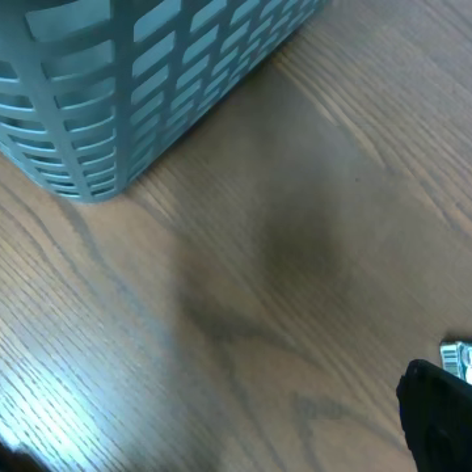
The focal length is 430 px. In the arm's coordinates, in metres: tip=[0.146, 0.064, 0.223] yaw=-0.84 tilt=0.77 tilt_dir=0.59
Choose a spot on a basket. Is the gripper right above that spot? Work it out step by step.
Basket: at (80, 79)
Going straight down, the gripper lands at: (147, 376)
Error right in the picture ≈ -0.038 m
Error up in the picture ≈ 0.106 m
Picture right, in the arm's axes = (cos(yaw), sin(yaw)) = (cos(-0.84), sin(-0.84)) = (0.667, -0.745)
Picture up, in the arm's axes = (-sin(yaw), cos(yaw)) = (0.745, 0.667)
Move = error right × picture right + error up × picture up = -0.038 × (0.667, -0.745) + 0.106 × (0.745, 0.667) = (0.054, 0.099) m
Goal = tip + move = (0.146, 0.064) + (0.054, 0.099) = (0.200, 0.163) m
Length of the move = √(0.054² + 0.099²) = 0.113 m
Lined up (within 0.02 m)? 0.113 ≥ 0.02, so no
